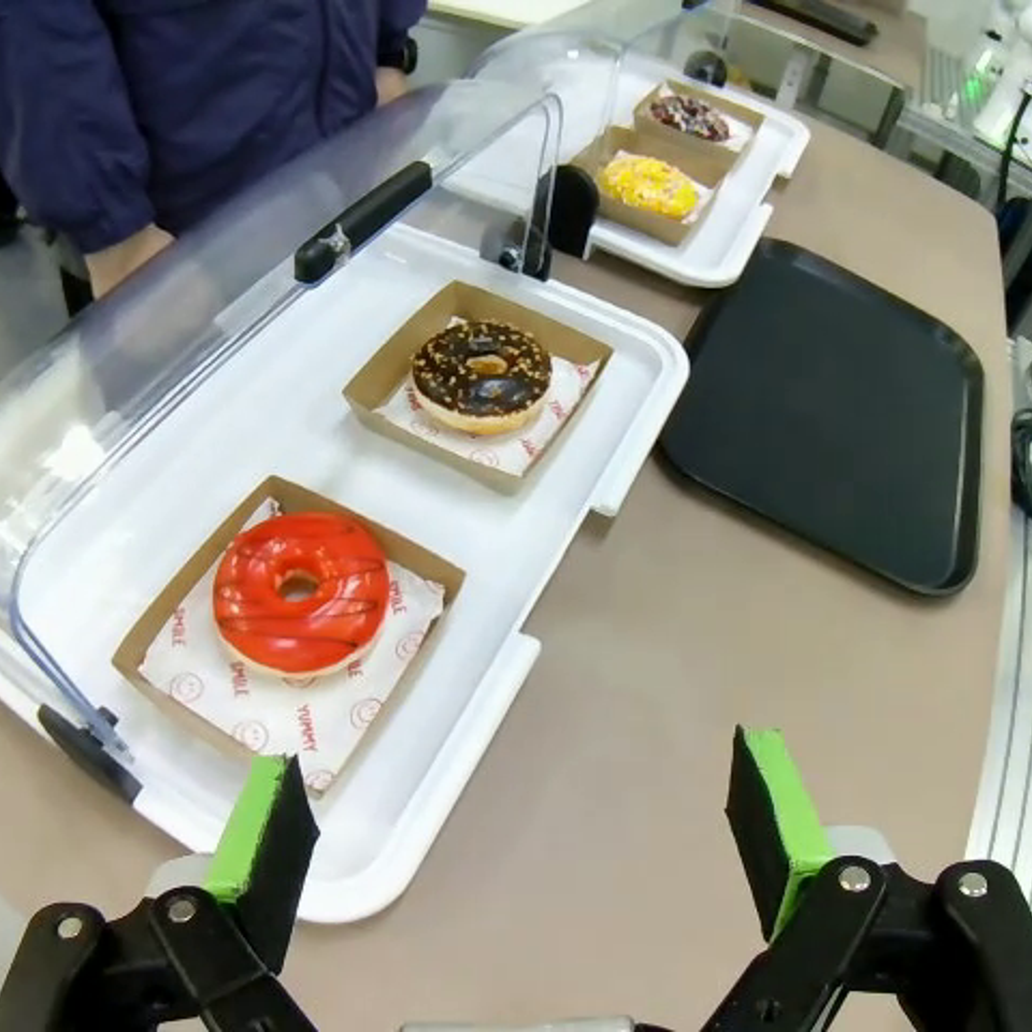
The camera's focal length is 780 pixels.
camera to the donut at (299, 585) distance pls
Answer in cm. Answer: 41.2
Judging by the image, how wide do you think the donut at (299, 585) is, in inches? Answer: 3.6
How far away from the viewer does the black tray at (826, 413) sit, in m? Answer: 0.564
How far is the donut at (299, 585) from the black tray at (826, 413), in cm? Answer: 41.7
